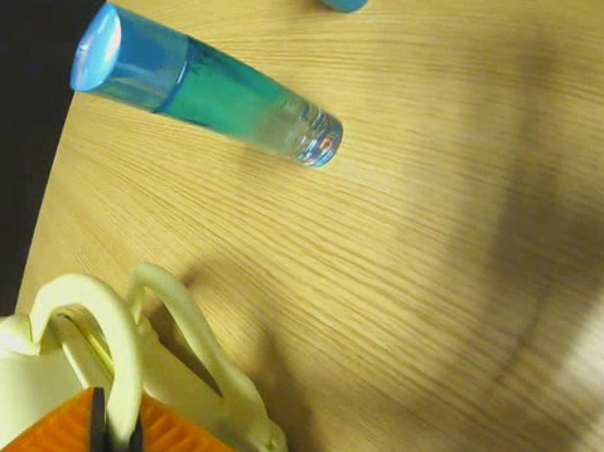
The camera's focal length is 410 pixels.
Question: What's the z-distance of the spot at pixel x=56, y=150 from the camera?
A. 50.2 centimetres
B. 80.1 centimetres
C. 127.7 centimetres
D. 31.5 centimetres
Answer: A

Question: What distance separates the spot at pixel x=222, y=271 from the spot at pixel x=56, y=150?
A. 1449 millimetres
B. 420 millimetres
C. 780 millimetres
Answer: B

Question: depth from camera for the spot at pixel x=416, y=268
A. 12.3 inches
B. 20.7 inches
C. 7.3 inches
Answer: C

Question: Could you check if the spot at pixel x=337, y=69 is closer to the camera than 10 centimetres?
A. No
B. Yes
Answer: A

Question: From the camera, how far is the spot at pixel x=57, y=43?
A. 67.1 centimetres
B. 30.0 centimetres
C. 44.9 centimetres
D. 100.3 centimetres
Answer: C

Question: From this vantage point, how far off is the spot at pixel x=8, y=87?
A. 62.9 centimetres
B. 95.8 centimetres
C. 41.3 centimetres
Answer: C

